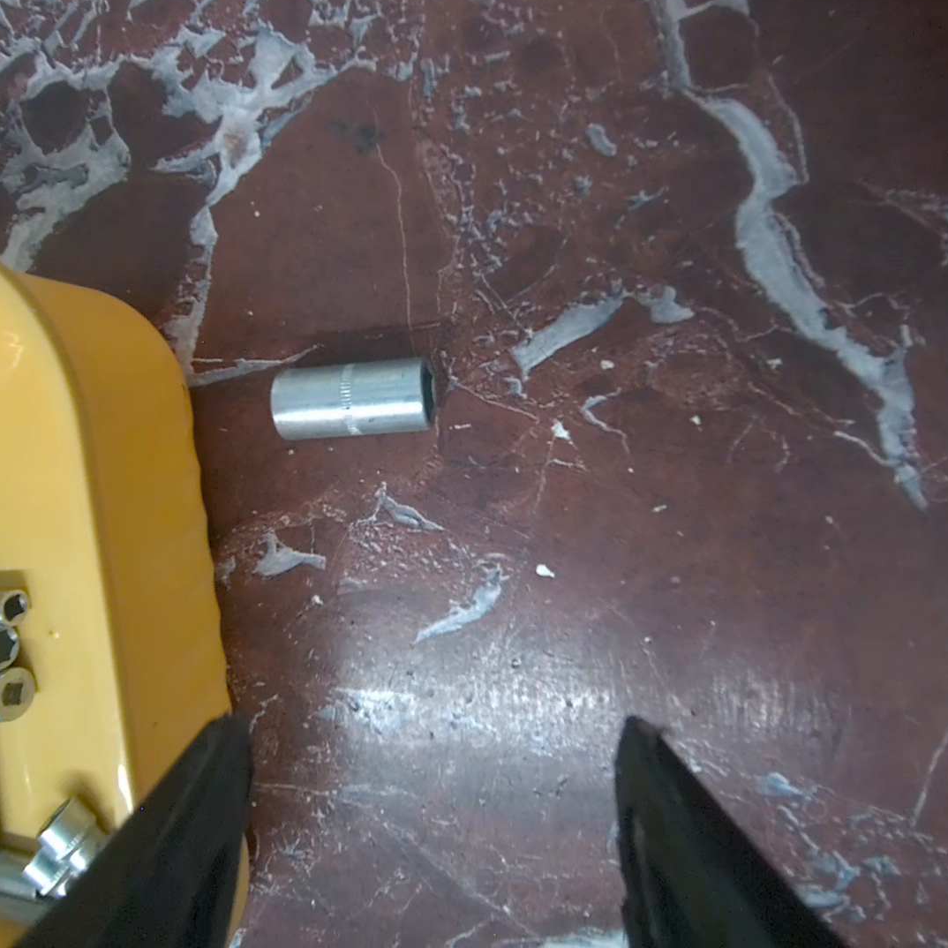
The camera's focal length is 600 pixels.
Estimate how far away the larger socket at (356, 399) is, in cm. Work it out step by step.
Physical size ≈ 4.8 cm
Edges: (270, 407), (433, 392)
Size in pixels = √((433 − 270)² + (407 − 392)²) = 164 px
Distance = focal length × physical size / size in pixels = 600 × 4.8 / 164 = 17.6 cm
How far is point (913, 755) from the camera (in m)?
0.164
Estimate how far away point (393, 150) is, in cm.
17.8
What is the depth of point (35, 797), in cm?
23.1
